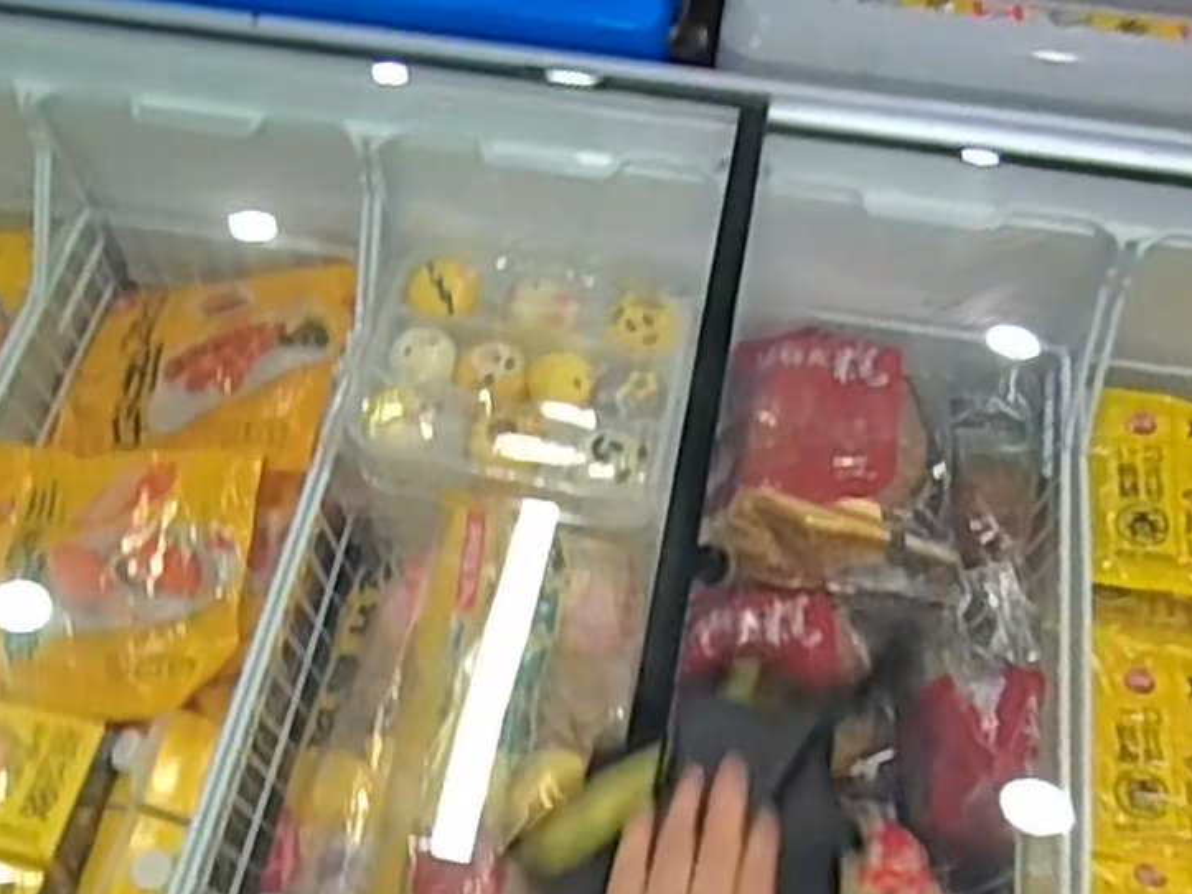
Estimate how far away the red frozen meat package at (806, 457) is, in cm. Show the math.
Opposite edges: (819, 326), (819, 588)
Real size ≈ 19.7 cm
Apparent size = 588 - 326 = 262 px
Focal length ≈ 1220 px
Distance from the camera = focal length × real size / apparent size = 1220 × 19.7 / 262 = 91.7 cm
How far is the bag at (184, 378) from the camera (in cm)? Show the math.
Opposite edges: (50, 441), (352, 267)
Real size ≈ 28.0 cm
Apparent size = √((352 - 50)² + (441 - 267)²) = 349 px
Distance from the camera = focal length × real size / apparent size = 1220 × 28.0 / 349 = 97.9 cm
